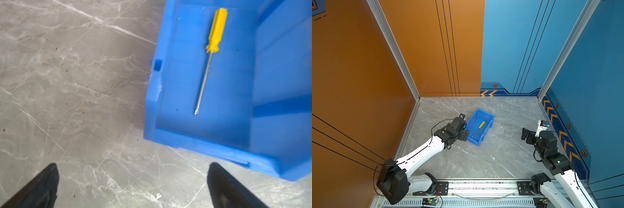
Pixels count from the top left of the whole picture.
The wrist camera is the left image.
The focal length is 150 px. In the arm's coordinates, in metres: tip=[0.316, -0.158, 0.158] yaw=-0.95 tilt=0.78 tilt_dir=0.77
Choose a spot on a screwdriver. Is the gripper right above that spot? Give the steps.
Screwdriver: pixel (212, 48)
Going straight down, the gripper lands at: (148, 151)
Gap right in the image ≈ 0.106 m
Gap up in the image ≈ 0.141 m
Image right, in the arm's axes = (cos(yaw), sin(yaw)) = (cos(-0.95), sin(-0.95)) = (0.582, -0.813)
Image up, in the arm's axes = (-sin(yaw), cos(yaw)) = (0.813, 0.582)
Move = gap right · image right + gap up · image up = 0.106 · (0.582, -0.813) + 0.141 · (0.813, 0.582) = (0.176, -0.004) m
Goal = tip + move = (0.316, -0.158) + (0.176, -0.004) = (0.492, -0.162) m
Length of the move = √(0.176² + (-0.004)²) = 0.176 m
Lined up (within 0.02 m)? 0.176 ≥ 0.02, so no
